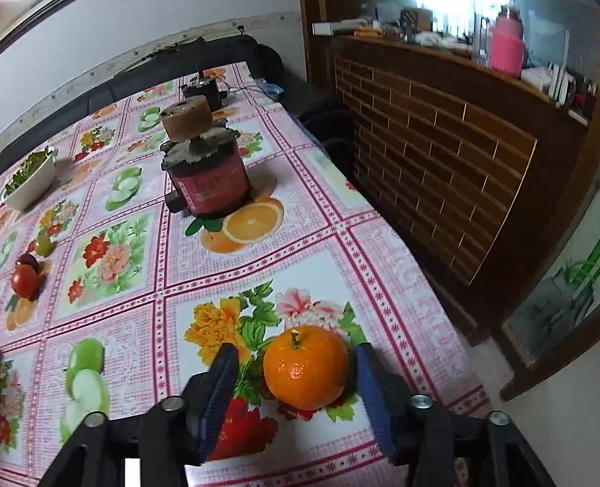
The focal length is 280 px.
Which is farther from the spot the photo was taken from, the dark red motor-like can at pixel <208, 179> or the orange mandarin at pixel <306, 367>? I'd go with the dark red motor-like can.
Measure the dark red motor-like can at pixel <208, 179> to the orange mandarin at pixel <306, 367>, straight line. The distance is about 14.5 centimetres.
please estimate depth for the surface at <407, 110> About 74.5 centimetres from the camera.
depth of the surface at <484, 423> It's 5.5 centimetres away.
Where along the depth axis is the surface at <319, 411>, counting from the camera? 11.1 centimetres or so.
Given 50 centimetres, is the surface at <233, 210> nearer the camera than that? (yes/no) Yes.
